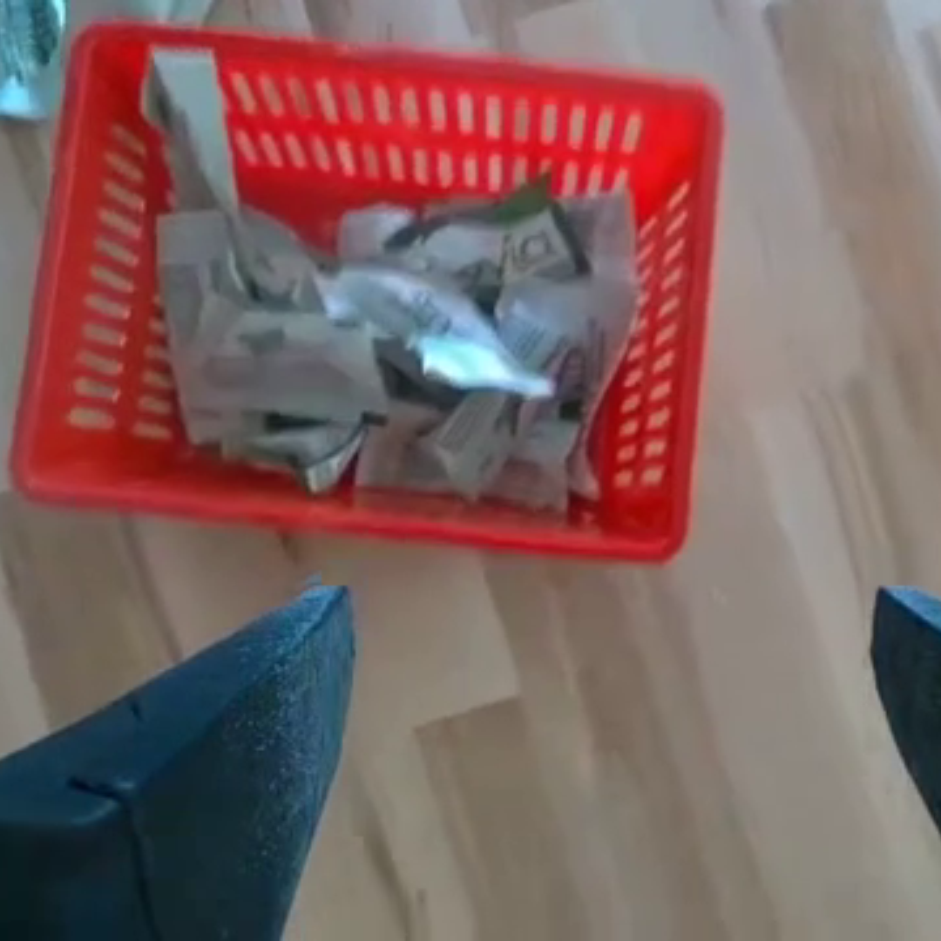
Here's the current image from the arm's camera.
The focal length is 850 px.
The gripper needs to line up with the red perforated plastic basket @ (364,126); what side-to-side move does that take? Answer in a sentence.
It comes to 0.058 m left.
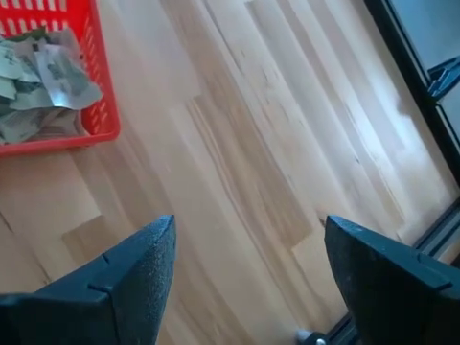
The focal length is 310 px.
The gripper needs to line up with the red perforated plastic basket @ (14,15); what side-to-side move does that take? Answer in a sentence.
It comes to 0.161 m left.
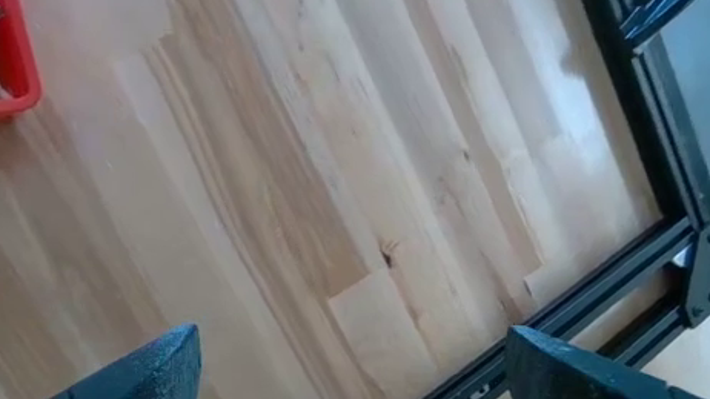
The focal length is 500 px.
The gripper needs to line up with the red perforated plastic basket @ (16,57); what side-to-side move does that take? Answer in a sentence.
It comes to 0.141 m left.
